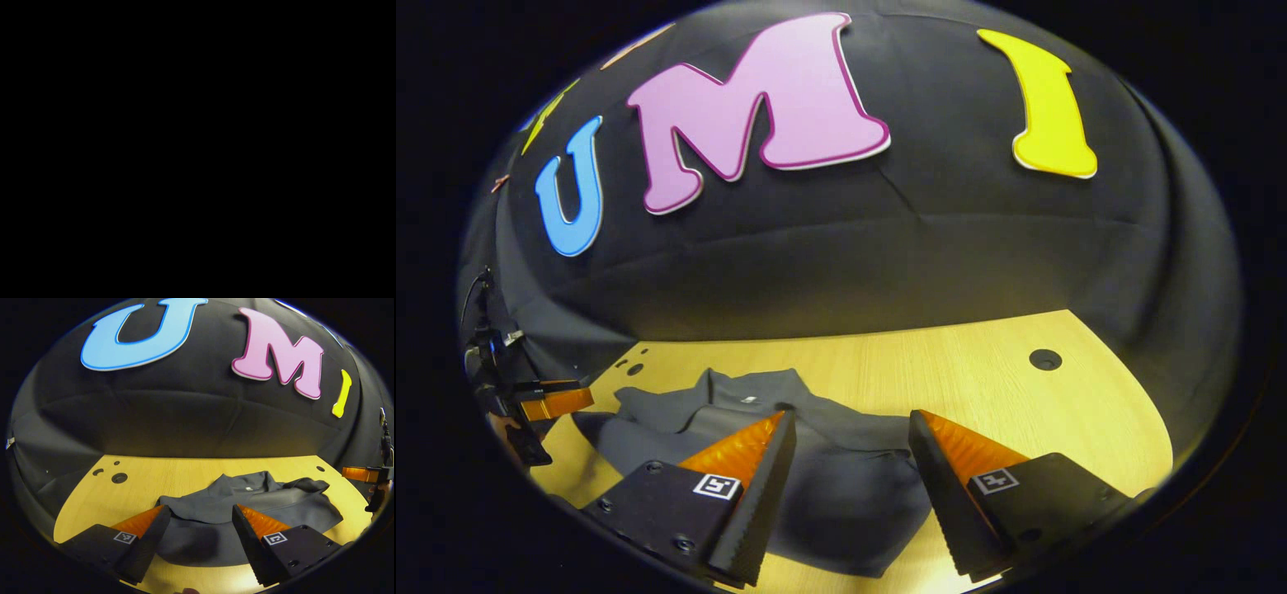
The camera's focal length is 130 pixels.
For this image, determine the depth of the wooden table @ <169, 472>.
About 395 mm.
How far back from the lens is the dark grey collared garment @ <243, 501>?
About 277 mm.
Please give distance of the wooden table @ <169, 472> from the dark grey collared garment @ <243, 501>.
About 237 mm.
